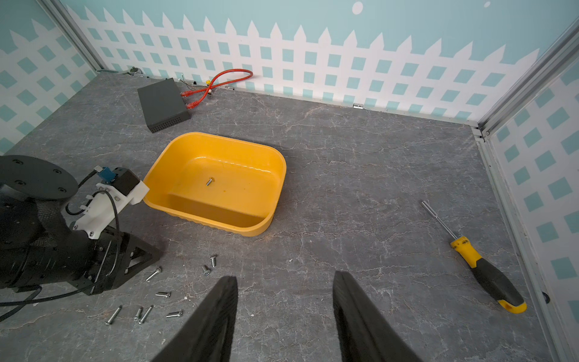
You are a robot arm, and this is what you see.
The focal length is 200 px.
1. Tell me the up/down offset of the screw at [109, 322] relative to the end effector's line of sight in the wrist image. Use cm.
down by 23.2
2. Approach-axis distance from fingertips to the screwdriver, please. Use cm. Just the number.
14.9
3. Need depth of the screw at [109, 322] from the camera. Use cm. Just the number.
30.4
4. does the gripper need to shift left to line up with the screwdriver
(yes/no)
no
